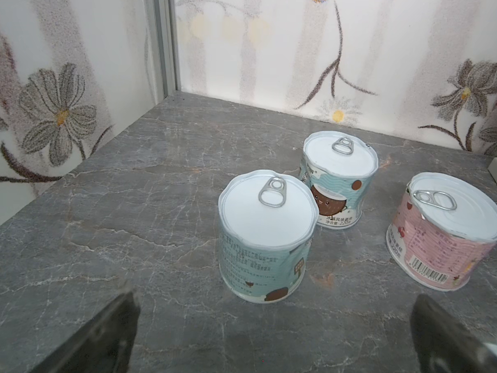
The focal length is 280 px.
(1) Sideways move to line up with the blue can, please. Give it in centimetres.
Solution: Left: 0.4 cm
(2) How far forward must the end effector still travel before its fingertips come level with the blue can? Give it in centimetres.
Solution: About 7.8 cm
